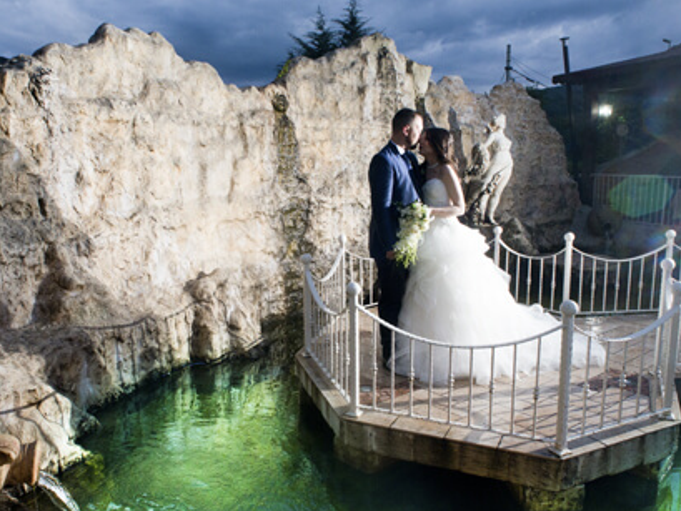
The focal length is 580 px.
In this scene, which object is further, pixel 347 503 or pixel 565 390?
pixel 347 503

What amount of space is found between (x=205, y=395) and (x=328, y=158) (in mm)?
6746

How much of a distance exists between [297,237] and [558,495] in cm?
832

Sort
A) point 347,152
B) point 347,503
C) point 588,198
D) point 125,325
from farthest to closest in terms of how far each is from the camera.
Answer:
point 588,198
point 347,152
point 125,325
point 347,503

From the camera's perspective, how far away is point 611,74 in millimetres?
16770

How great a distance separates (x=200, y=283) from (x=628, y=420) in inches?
244

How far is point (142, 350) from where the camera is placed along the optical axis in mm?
7721

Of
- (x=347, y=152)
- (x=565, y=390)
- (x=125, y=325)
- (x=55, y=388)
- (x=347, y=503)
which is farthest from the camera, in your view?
(x=347, y=152)

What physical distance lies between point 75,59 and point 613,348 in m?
8.06

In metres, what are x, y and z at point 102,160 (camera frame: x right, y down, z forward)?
(-3.47, -1.38, 8.25)

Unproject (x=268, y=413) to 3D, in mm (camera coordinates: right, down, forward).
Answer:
(-889, 1949, 7081)

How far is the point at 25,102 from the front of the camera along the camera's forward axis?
7.16m

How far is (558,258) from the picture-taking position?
1539 cm

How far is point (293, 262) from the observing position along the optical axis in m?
11.8

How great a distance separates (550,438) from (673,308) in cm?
138

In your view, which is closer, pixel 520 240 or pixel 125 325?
pixel 125 325

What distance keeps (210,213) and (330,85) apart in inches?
179

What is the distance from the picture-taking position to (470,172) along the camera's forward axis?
1317 cm

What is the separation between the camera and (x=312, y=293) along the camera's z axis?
5.98 meters

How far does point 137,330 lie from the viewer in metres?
7.64

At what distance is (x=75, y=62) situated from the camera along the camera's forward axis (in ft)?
26.5

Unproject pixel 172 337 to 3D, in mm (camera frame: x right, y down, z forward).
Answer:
(-2437, 1179, 8234)
